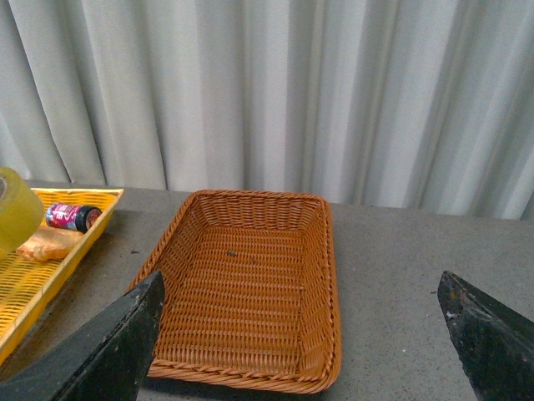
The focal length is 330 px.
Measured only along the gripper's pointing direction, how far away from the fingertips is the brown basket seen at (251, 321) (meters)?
0.210 meters
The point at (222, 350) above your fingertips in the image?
no
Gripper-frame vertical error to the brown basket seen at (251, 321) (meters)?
down by 0.264 meters
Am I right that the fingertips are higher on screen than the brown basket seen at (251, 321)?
yes
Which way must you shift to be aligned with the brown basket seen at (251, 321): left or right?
left
